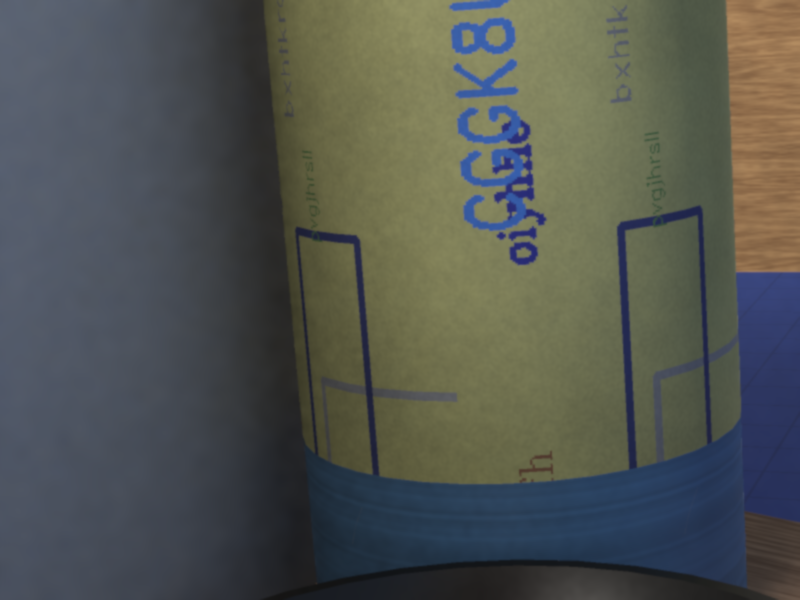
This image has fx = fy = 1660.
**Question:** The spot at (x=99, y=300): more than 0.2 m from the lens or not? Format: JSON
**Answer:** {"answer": true}

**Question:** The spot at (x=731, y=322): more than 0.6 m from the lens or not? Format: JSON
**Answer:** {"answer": false}

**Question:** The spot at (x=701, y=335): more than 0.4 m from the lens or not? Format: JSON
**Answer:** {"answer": false}

